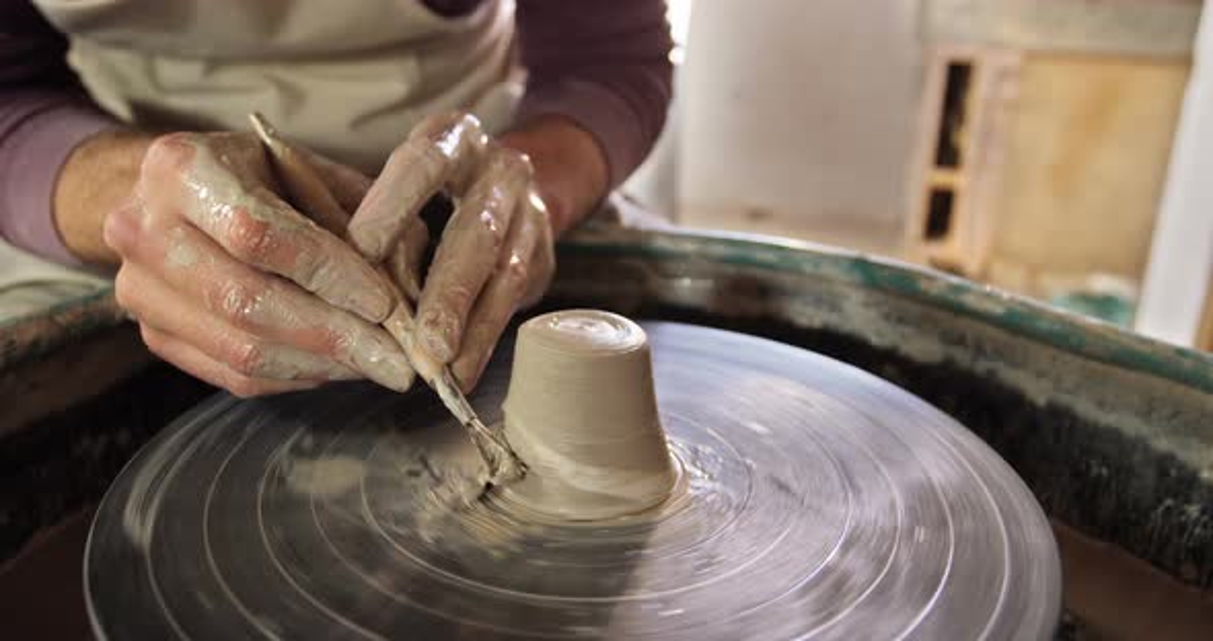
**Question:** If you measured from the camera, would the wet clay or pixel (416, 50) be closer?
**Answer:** The wet clay.

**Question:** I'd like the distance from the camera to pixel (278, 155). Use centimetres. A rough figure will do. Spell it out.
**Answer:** Fifty-six centimetres.

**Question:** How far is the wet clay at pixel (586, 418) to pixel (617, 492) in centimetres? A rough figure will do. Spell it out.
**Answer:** Three centimetres.

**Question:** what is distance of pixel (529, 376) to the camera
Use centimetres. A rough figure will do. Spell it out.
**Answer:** Fifty-four centimetres.

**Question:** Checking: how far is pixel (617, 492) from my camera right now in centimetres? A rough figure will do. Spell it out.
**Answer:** Fifty-four centimetres.

